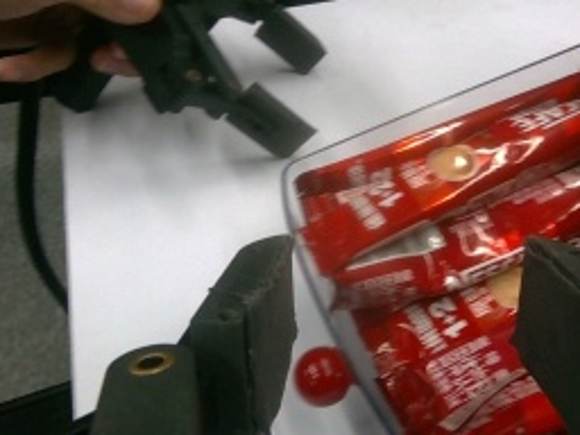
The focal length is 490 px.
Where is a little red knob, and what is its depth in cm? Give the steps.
Pixel: (325, 377)
Opposite edges: (323, 347), (323, 404)
Size in the image = 404 - 347 = 57 px
Physical size ≈ 1.6 cm
Depth = focal length · physical size / size in the image = 490 · 1.6 / 57 = 13.8 cm
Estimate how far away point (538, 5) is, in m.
0.398
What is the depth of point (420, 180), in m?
0.160
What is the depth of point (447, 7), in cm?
38.9
